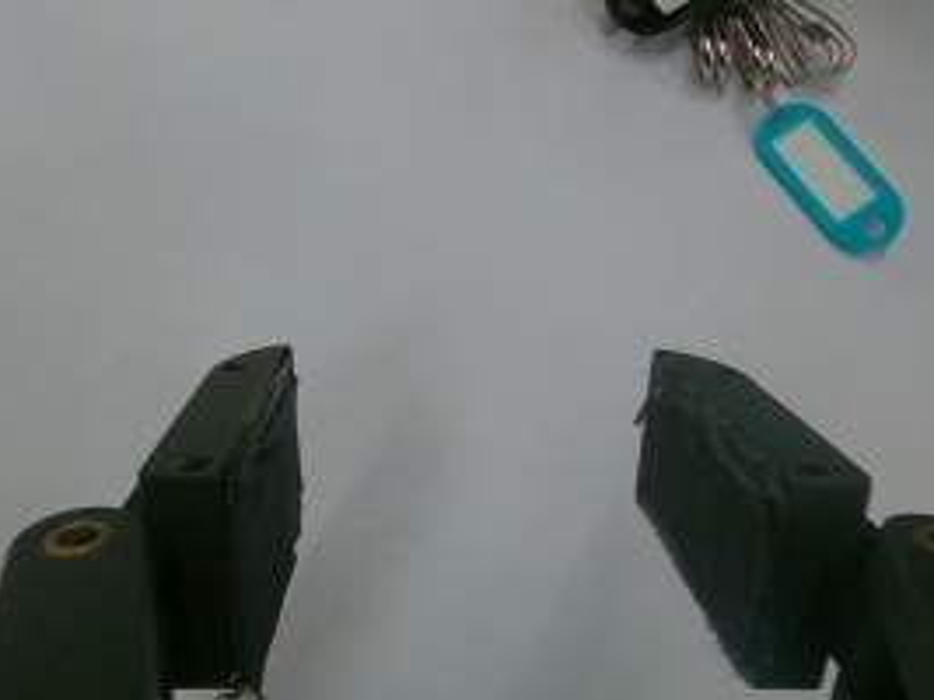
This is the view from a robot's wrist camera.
[request] Please tell me how long the teal tag at x=834, y=183 is. (in inches) No need to be exact.
[reply] 2 inches
[request] Camera distance of the teal tag at x=834, y=183, in inches? No need to be exact.
[reply] 8 inches
